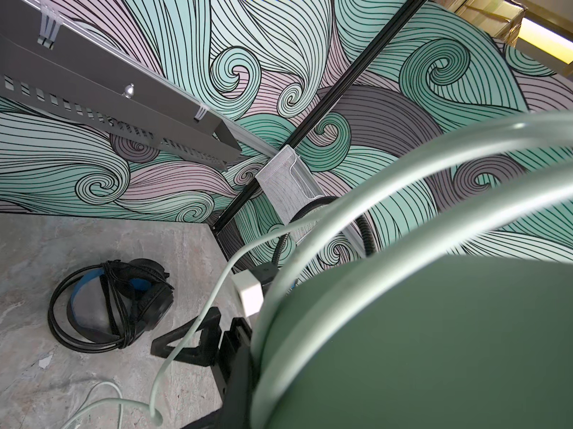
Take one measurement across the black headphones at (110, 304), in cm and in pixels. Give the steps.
Actual size: about 17.7 cm
Opposite edges: (99, 264), (122, 348)
Size in the image = sqrt((122 - 99)^2 + (348 - 264)^2) = 87 px
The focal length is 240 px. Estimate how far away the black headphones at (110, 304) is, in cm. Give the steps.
Depth = focal length * actual size / size in the image = 240 * 17.7 / 87 = 48.8 cm
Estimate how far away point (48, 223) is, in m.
0.557
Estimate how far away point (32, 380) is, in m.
0.385
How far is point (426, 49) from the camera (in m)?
0.658
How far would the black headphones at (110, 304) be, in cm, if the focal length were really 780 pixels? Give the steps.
Depth = focal length * actual size / size in the image = 780 * 17.7 / 87 = 158.7 cm
